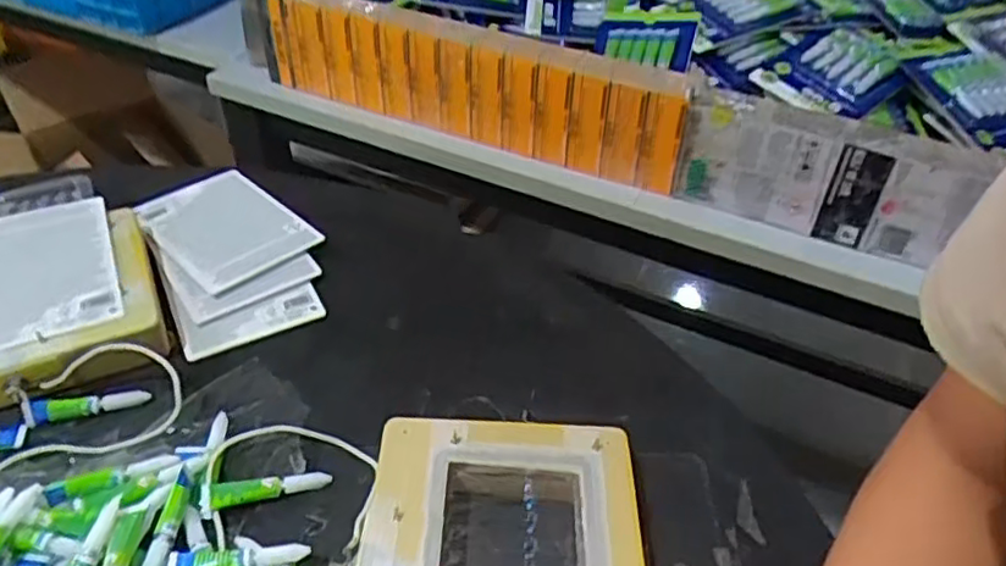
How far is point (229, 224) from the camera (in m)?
0.705
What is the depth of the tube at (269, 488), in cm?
50.2
